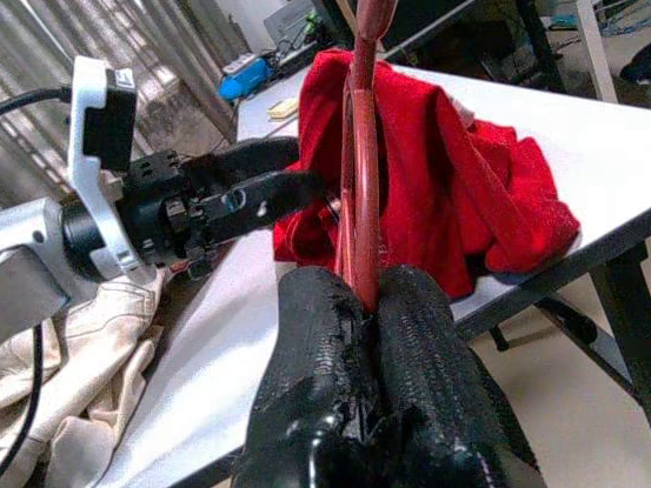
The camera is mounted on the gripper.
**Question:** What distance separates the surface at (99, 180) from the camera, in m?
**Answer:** About 0.222 m from the camera.

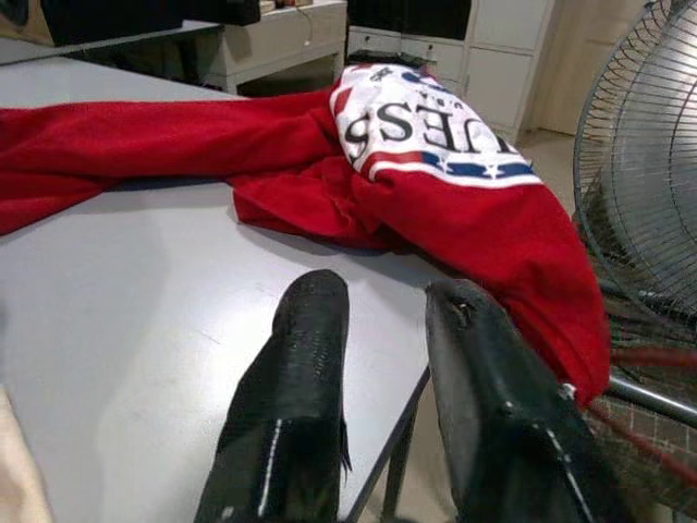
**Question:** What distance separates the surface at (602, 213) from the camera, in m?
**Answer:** About 0.537 m from the camera.

